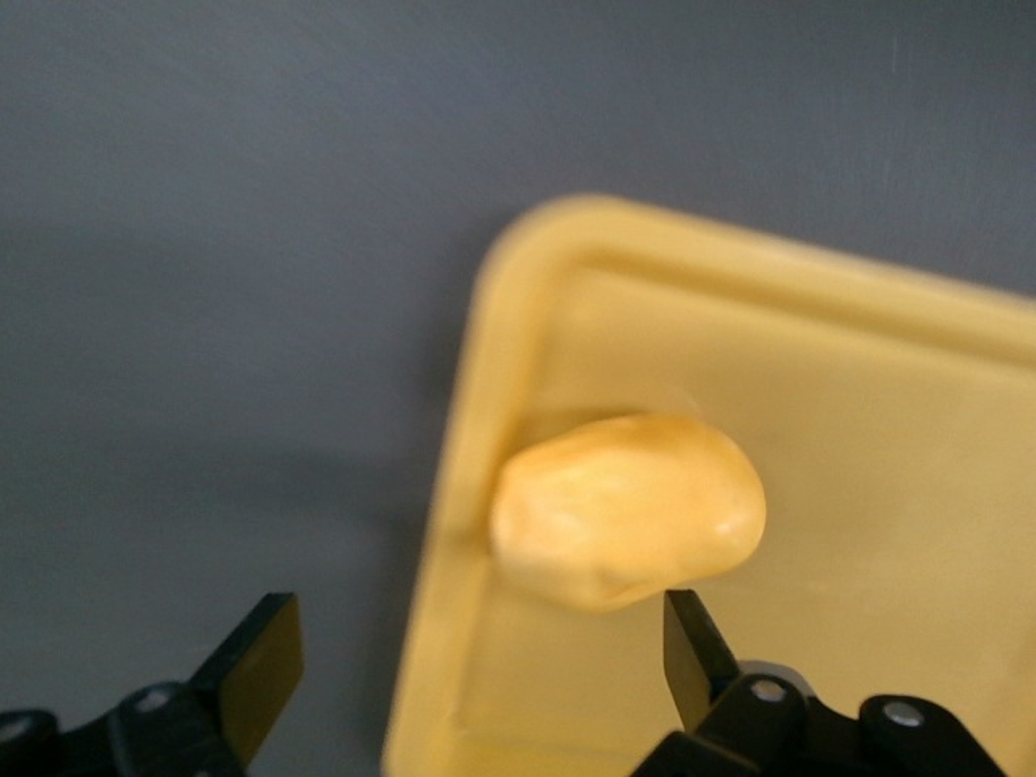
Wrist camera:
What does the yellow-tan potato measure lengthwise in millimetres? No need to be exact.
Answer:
103 millimeters
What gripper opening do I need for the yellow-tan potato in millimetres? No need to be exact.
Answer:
65 millimeters
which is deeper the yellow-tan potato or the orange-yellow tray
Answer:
The orange-yellow tray
